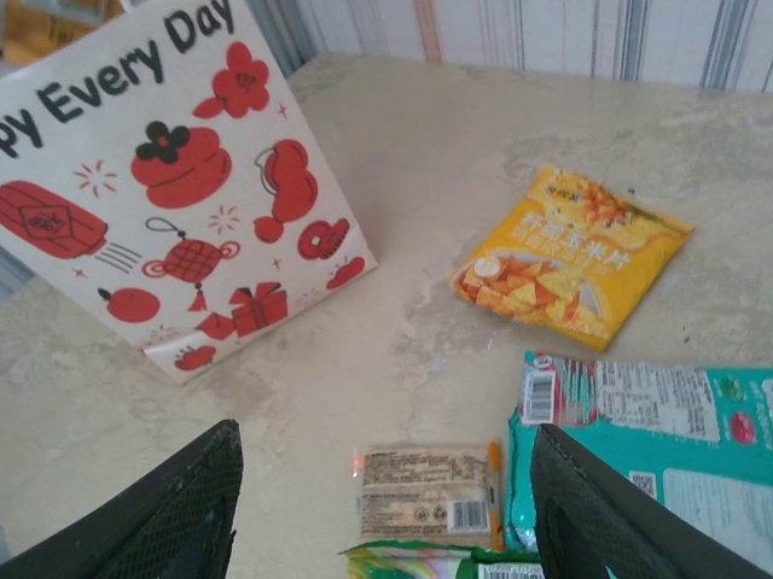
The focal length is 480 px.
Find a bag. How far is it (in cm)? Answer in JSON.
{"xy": [157, 181], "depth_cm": 27.9}
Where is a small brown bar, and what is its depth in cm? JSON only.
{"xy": [423, 489], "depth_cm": 29.0}
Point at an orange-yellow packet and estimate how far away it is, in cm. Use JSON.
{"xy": [574, 253], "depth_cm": 37.0}
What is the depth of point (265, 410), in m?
0.380
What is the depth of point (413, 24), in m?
0.654
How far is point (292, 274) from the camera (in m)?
0.385
